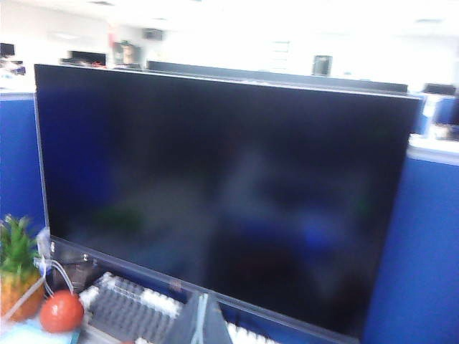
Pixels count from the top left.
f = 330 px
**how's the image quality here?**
it's a bit soft and hazy, with the bright background washed out.

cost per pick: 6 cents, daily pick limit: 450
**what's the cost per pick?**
6 cents

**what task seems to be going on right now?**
not clear, nothing is being held or moved

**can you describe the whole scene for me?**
it's an office desk with a big dark screen taking up most of the view and blue partitions around it. a keyboard sits below the screen, with a round red object and something that looks like a pineapple off to the left. the background is a bright white room with more workstations.

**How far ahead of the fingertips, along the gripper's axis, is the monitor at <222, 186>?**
approx. 0.338 m

